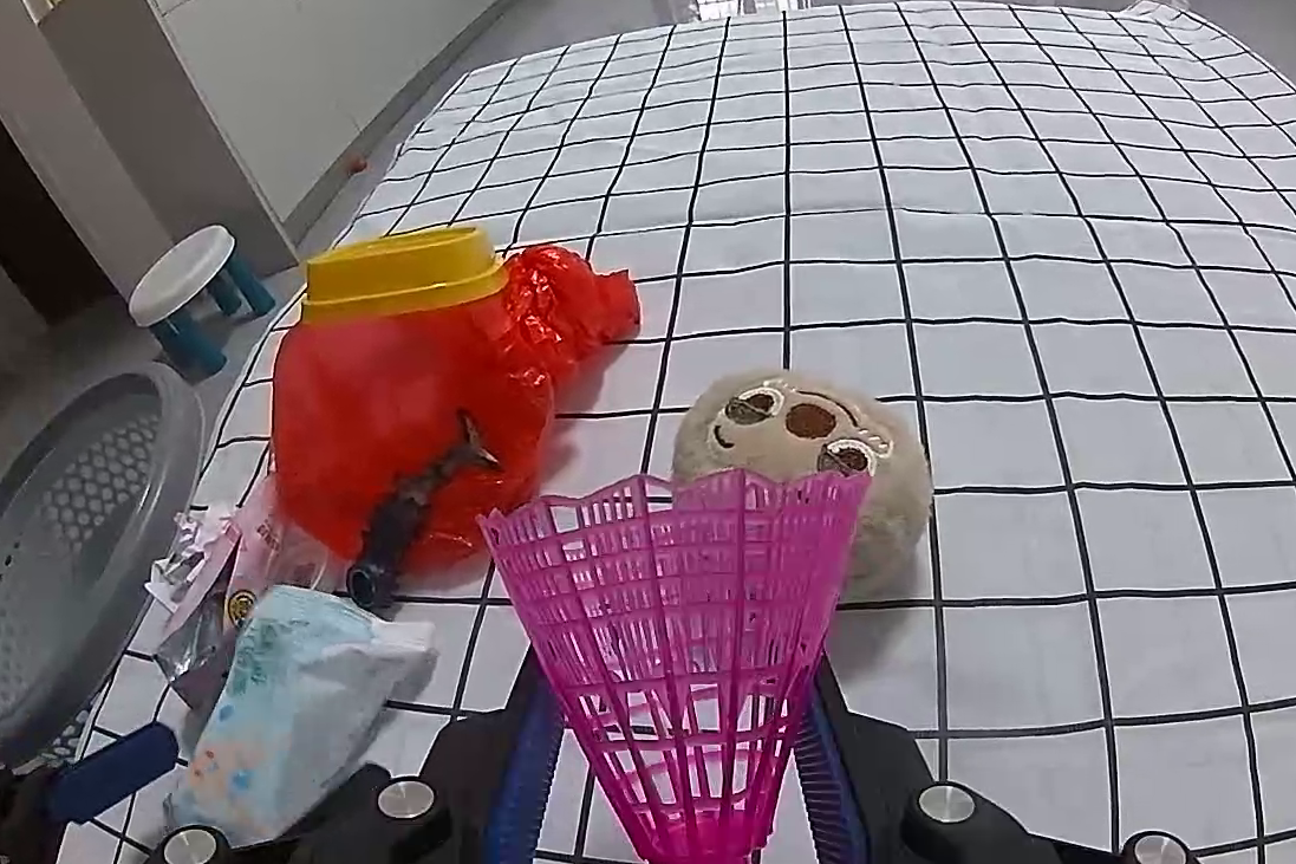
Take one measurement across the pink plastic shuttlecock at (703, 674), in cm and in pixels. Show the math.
Physical size ≈ 4.1 cm
Edges: (525, 628), (807, 702)
Apparent size = √((807 - 525)² + (702 - 628)²) = 292 px
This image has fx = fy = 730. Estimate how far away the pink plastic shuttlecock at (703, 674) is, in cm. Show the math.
Distance from the camera = focal length · physical size / apparent size = 730 · 4.1 / 292 = 10.2 cm
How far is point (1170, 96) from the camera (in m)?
0.339
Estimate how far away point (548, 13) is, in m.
2.125
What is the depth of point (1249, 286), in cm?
23.6
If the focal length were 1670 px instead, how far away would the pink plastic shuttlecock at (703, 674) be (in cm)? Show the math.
Distance from the camera = focal length · physical size / apparent size = 1670 · 4.1 / 292 = 23.4 cm
